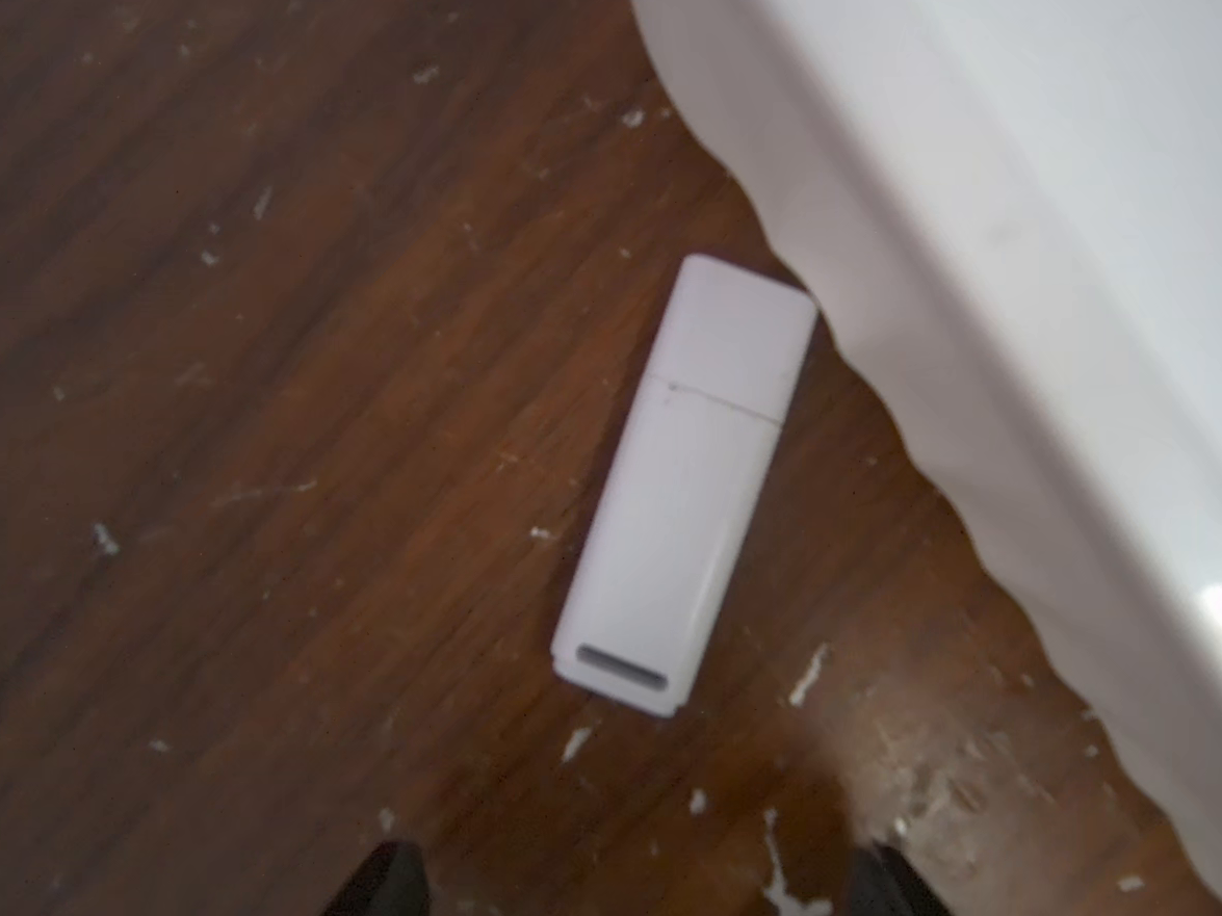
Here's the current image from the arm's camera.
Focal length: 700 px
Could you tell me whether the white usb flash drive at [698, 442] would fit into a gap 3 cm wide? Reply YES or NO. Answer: YES.
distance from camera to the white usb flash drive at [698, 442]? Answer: The depth is 9.6 cm.
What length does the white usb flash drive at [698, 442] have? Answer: Somewhere around 5.7 cm.
